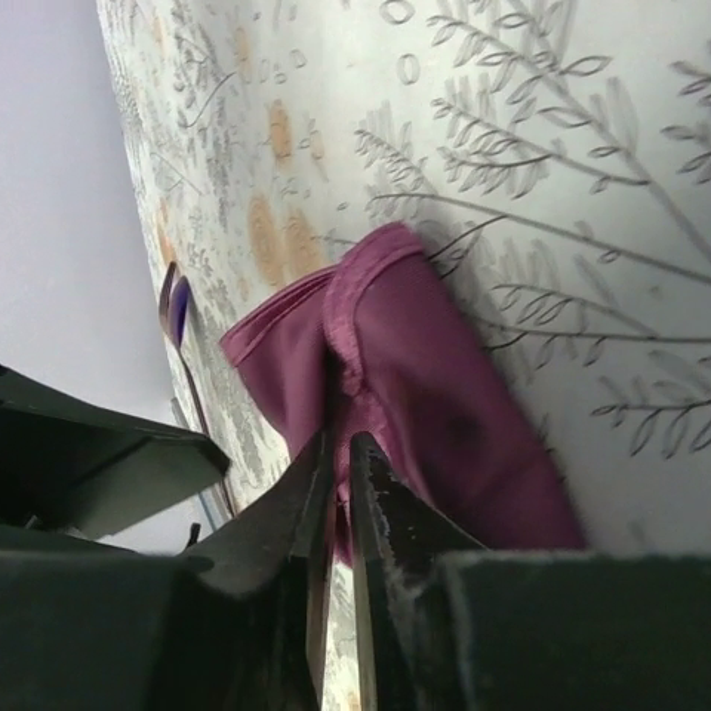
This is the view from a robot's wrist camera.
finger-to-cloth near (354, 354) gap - 22 mm.
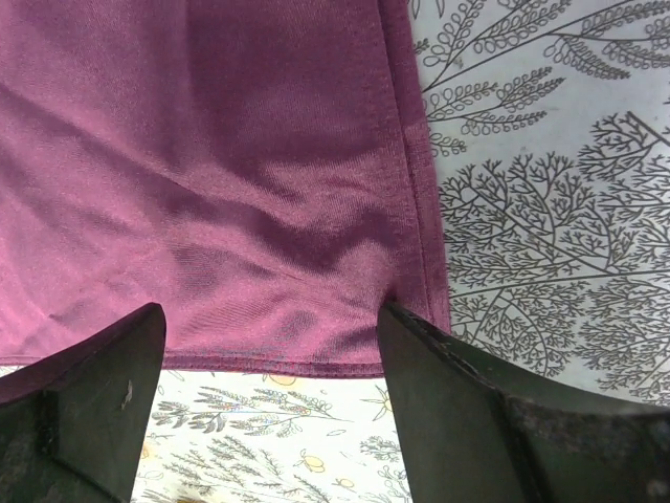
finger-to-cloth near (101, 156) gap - 77 mm.
